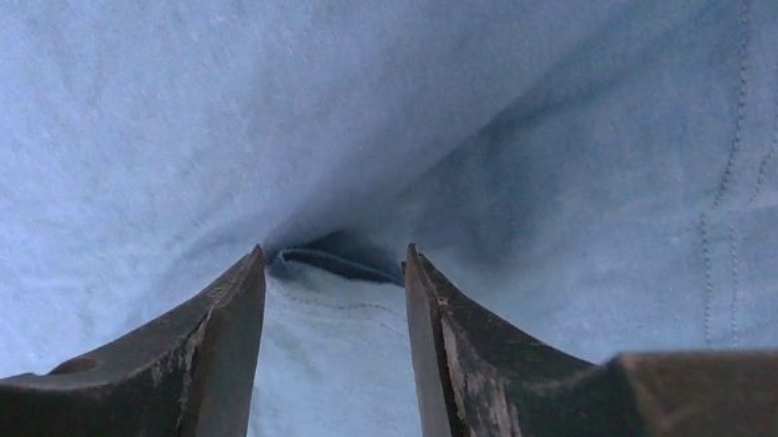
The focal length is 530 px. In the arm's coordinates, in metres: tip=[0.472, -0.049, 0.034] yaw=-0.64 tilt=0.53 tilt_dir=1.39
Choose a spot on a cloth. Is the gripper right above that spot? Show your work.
Cloth: at (327, 32)
Going straight down, the gripper lands at: (348, 238)
Error right in the picture ≈ -0.005 m
Error up in the picture ≈ 0.061 m
Picture right, in the arm's axes = (cos(yaw), sin(yaw)) = (cos(-0.64), sin(-0.64)) = (0.802, -0.597)
Picture up, in the arm's axes = (-sin(yaw), cos(yaw)) = (0.597, 0.802)
Move = error right × picture right + error up × picture up = -0.005 × (0.802, -0.597) + 0.061 × (0.597, 0.802) = (0.032, 0.052) m
Goal = tip + move = (0.472, -0.049) + (0.032, 0.052) = (0.504, 0.003) m
Distance to move = √(0.032² + 0.052²) = 0.061 m
Lined up (within 0.02 m)? 0.061 ≥ 0.02, so no
